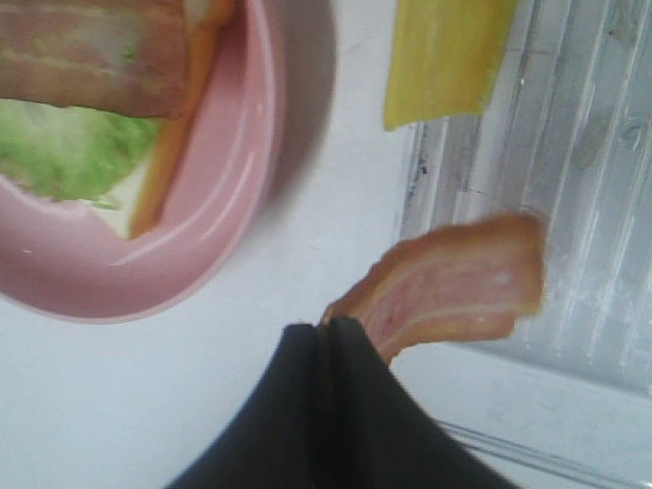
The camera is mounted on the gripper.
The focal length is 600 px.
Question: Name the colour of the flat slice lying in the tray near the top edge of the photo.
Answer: Yellow

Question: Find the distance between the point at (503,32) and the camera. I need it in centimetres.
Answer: 19.5 cm.

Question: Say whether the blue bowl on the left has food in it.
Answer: It has food, but the bowl is pink.

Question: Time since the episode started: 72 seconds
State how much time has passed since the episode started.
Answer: 72 seconds

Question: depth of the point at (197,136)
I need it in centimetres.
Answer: 24.1 cm.

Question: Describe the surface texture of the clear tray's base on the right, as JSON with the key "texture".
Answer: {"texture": "ridged"}

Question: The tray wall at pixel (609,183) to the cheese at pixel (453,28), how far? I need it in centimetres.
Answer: 9.0 cm.

